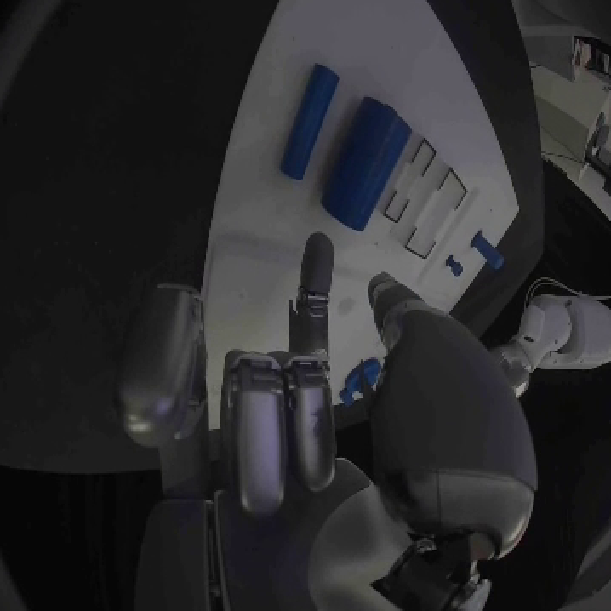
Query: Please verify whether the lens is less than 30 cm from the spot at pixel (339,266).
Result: Yep
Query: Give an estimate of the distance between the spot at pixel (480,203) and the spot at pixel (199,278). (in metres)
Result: 0.284 m
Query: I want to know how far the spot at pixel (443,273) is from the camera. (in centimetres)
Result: 25.5 cm
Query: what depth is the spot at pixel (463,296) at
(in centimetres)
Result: 33.4 cm
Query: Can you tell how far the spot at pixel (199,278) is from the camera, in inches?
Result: 6.1 in
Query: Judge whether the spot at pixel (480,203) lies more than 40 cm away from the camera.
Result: Nope
